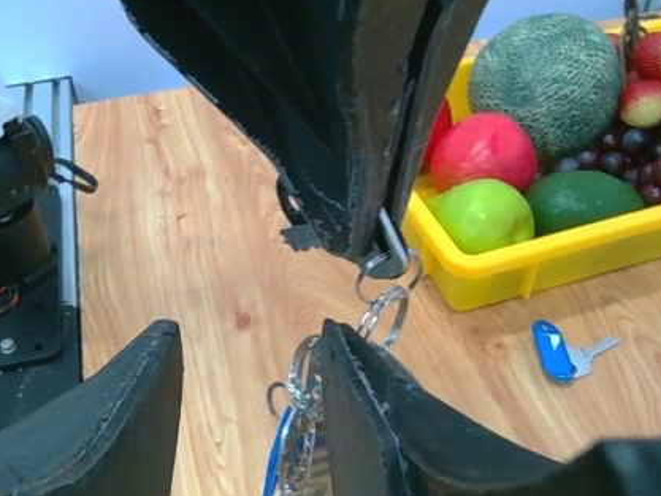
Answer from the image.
Pixel (18, 490) appears at a camera distance of 5.5 cm.
Pixel (240, 189) appears at a camera distance of 59.8 cm.
Pixel (638, 395) appears at a camera distance of 45.0 cm.
